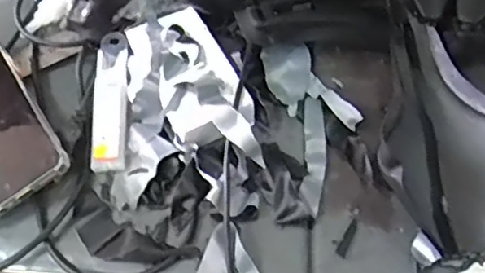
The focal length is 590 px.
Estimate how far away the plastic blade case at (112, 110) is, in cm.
48.9
